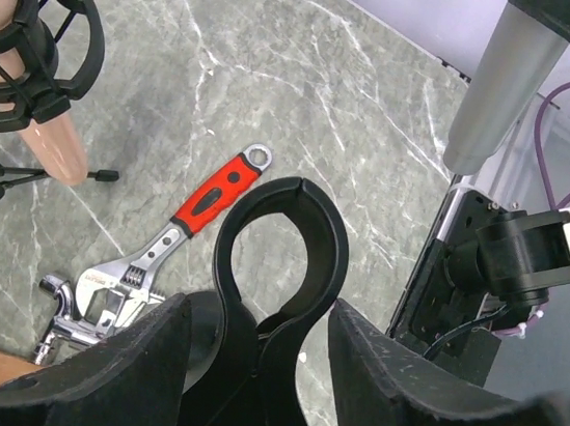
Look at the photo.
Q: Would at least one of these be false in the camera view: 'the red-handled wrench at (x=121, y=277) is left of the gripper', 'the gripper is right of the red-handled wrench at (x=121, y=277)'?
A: no
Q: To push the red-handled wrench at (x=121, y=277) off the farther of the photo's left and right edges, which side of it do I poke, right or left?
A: left
